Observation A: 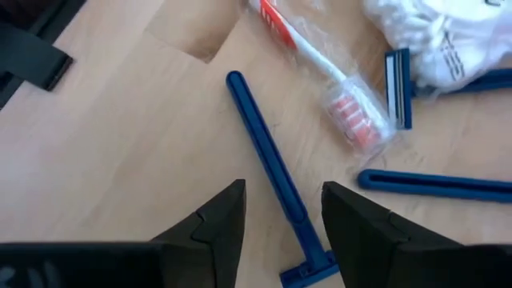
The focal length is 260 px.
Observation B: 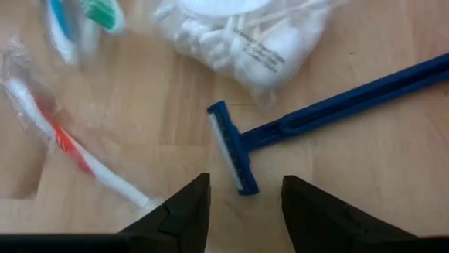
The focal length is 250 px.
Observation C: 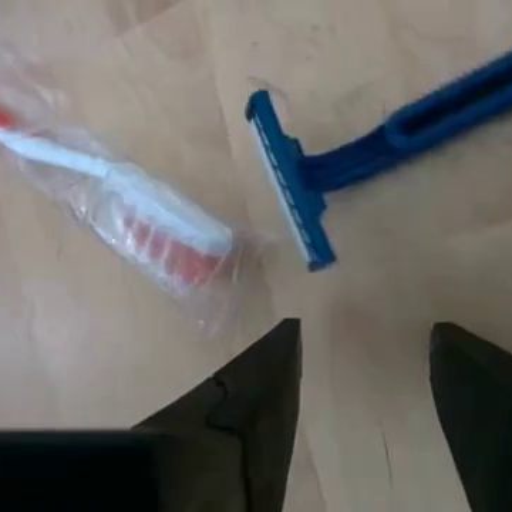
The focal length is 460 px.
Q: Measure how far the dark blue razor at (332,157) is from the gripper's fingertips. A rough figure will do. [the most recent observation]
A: 4 centimetres
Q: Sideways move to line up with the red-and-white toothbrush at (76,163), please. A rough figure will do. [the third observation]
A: 9 centimetres left
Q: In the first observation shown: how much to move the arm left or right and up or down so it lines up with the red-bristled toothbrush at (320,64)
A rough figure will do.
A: 3 centimetres right / 5 centimetres up
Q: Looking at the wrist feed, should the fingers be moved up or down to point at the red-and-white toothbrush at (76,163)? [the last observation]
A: up
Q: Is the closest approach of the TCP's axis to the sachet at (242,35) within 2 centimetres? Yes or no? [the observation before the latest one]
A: no
